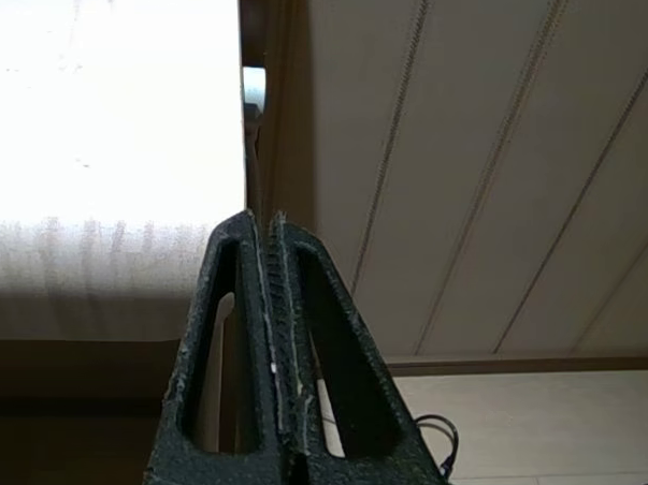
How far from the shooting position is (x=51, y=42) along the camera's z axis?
0.31m

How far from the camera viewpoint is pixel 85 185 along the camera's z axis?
25.0 centimetres

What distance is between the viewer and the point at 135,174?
0.26 m

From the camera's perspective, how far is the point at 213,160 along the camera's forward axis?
10.45 inches

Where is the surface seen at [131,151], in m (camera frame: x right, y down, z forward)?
(-0.076, -0.036, 0.265)

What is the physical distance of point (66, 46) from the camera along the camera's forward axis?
309mm

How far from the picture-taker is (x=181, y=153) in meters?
0.27

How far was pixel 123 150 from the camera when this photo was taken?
26.5 cm

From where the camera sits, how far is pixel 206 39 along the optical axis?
1.067ft

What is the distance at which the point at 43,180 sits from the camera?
0.815ft
